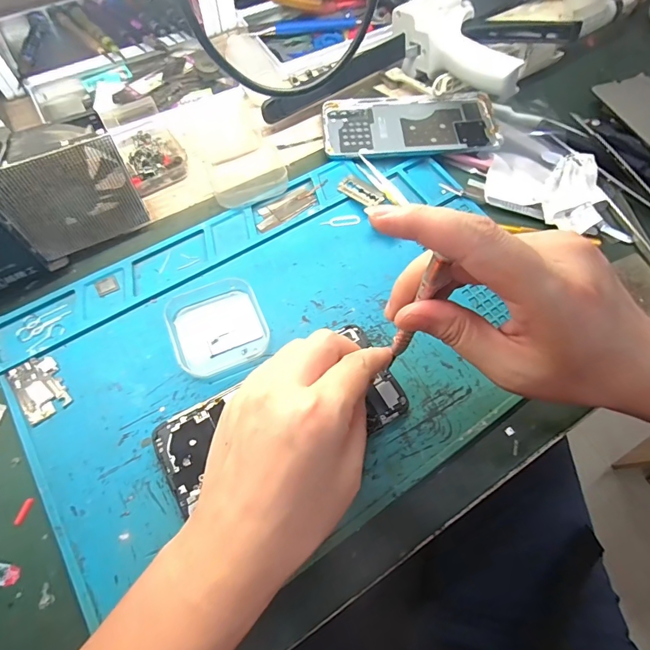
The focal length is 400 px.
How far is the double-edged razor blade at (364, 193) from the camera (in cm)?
33.9
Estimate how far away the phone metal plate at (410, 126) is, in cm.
37.1
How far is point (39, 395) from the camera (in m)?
0.260
